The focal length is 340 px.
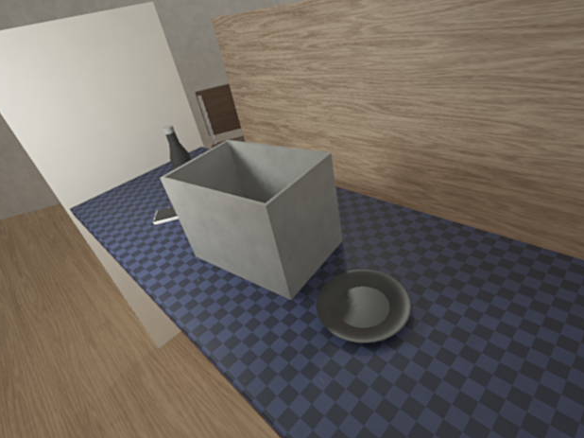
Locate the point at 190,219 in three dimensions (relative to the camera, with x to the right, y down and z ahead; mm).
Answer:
(-221, 2, 734)

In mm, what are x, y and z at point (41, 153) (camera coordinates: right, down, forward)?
(-818, -213, 1103)

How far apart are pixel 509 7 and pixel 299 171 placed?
0.546 metres

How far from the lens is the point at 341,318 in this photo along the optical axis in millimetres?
595

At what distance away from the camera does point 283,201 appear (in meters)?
0.569

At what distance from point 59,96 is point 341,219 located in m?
0.993

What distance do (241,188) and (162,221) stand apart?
0.924 ft

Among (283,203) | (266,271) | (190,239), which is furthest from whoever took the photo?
(190,239)

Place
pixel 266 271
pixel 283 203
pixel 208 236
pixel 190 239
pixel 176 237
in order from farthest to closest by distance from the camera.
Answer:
pixel 176 237 > pixel 190 239 > pixel 208 236 > pixel 266 271 > pixel 283 203

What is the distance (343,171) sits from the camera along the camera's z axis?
1.284m

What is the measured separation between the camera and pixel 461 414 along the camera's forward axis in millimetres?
439

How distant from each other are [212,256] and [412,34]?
743 mm

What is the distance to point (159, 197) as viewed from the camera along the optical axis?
1.147 meters

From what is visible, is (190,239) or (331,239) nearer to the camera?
(331,239)

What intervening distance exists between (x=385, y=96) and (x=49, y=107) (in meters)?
1.056

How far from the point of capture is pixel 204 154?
0.779m

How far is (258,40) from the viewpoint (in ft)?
4.096

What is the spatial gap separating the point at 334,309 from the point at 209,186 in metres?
0.417

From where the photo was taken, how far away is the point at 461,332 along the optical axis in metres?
0.534

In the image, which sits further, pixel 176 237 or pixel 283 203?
pixel 176 237

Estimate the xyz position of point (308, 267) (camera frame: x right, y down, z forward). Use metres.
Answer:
(0.034, 0.098, 0.682)

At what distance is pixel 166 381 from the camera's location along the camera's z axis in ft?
4.903

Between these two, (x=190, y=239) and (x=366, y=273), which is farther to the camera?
(x=190, y=239)
